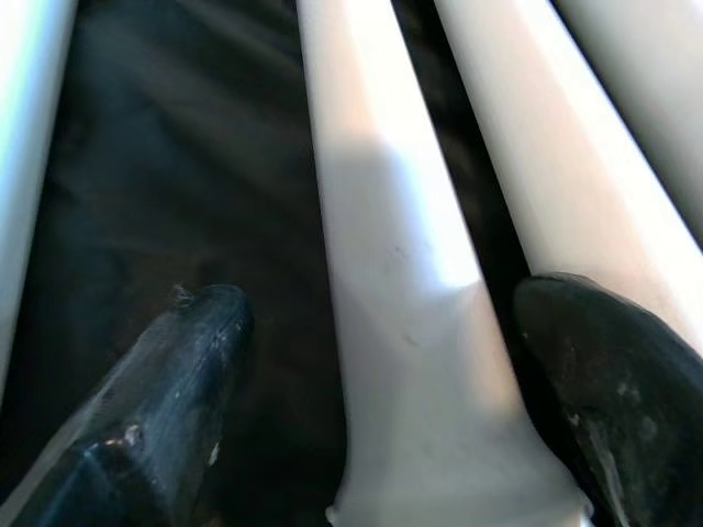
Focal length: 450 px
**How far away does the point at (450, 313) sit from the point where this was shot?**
9.4 cm

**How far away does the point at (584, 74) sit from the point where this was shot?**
11.9 cm

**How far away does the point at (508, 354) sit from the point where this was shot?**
9.7 cm

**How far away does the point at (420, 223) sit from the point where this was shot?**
10.1 cm

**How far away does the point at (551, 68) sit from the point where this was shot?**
12.0 cm

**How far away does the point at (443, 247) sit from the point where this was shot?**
9.8 cm

